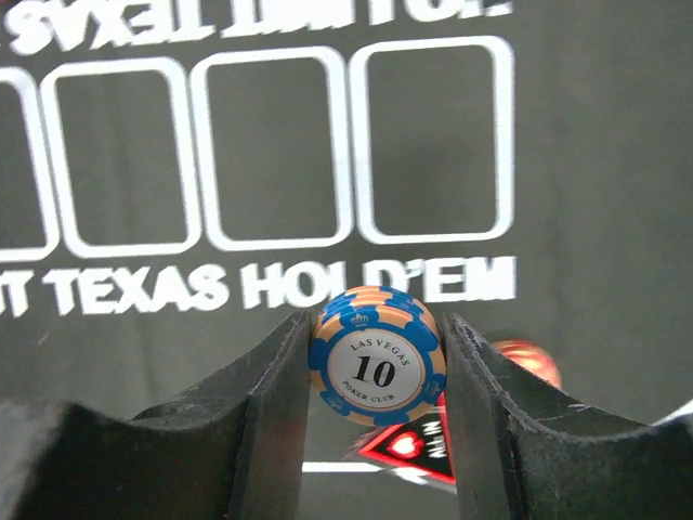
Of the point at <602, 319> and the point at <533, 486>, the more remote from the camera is the point at <602, 319>.
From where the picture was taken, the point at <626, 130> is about 8.3 inches away.
